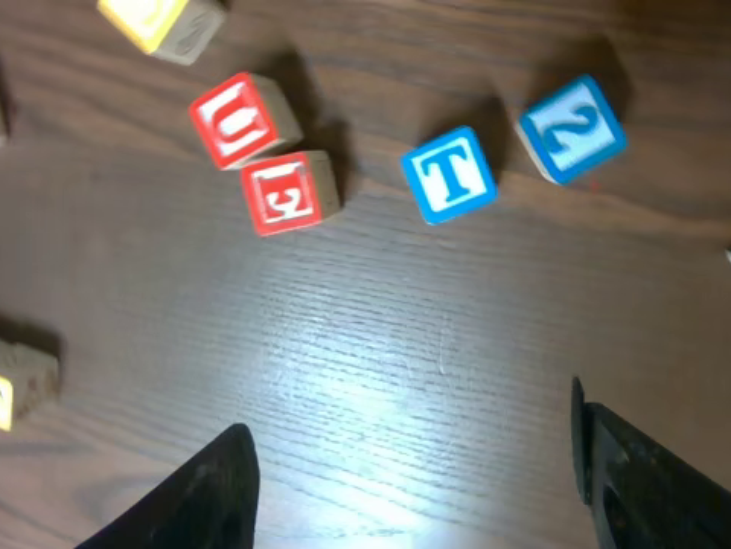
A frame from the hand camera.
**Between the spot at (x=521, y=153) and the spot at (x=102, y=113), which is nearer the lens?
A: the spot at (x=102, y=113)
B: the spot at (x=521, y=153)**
B

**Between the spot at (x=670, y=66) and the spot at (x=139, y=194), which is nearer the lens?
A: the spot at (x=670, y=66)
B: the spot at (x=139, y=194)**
A

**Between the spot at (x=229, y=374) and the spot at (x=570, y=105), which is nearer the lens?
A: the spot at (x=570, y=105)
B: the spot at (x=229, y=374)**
A

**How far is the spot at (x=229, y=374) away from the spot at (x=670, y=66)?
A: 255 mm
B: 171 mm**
A

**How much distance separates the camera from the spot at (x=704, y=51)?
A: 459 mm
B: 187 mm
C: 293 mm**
B

